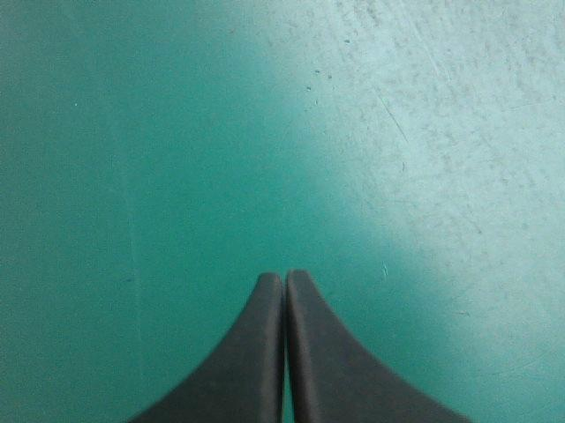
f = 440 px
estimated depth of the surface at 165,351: 0.321 meters
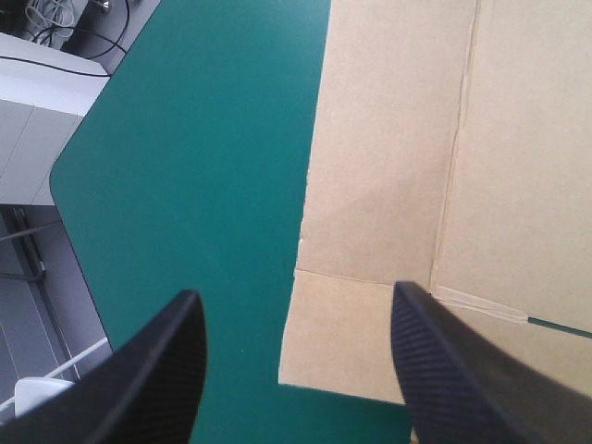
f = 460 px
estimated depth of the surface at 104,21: 1.772 meters
